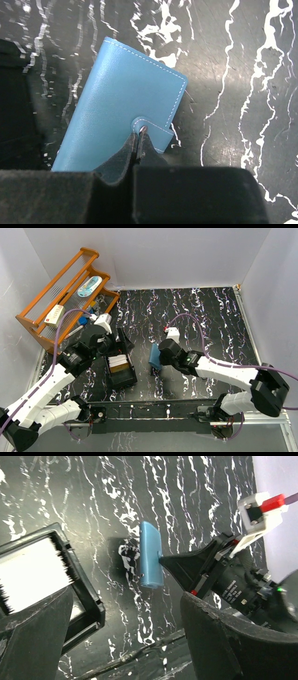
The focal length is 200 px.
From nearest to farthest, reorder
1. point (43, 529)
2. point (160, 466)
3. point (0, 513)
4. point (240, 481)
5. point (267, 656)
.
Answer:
point (267, 656) < point (43, 529) < point (0, 513) < point (160, 466) < point (240, 481)

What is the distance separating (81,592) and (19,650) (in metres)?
0.241

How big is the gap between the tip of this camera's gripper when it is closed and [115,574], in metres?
0.243

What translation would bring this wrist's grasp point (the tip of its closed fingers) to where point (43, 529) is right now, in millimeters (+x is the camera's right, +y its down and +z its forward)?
(-117, -69, 97)

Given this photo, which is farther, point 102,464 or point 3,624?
point 102,464

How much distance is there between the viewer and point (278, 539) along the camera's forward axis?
0.700 m

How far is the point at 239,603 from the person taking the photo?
26.7 centimetres

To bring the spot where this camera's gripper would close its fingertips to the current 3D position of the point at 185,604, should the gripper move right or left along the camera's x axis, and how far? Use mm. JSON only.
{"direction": "right", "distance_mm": 42}

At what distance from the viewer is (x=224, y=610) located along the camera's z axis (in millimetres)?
580

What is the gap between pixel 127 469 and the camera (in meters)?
0.411

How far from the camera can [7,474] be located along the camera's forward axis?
28.6 centimetres

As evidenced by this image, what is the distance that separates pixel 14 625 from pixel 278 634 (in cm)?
9.9

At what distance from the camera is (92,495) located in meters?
0.366

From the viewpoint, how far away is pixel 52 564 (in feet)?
0.880

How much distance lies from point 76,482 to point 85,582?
19.3 centimetres

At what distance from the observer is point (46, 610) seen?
9.8cm

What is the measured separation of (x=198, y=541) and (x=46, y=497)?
36.1 cm

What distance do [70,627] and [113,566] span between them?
0.135m

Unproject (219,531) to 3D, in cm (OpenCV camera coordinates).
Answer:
(19.0, -10.0, 57.4)

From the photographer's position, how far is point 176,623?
0.473 meters

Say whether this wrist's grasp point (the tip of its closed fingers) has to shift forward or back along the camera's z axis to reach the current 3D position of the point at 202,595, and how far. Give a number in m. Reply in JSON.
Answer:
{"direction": "forward", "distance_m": 0.141}

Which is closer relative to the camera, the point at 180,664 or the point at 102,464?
the point at 102,464

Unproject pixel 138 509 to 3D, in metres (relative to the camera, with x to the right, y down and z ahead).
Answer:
(-0.023, -0.123, 0.423)

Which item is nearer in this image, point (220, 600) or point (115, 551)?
point (115, 551)

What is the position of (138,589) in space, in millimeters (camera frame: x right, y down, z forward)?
(-24, 44, 415)

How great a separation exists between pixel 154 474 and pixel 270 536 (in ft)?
1.588

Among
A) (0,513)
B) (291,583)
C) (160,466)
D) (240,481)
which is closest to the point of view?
(291,583)
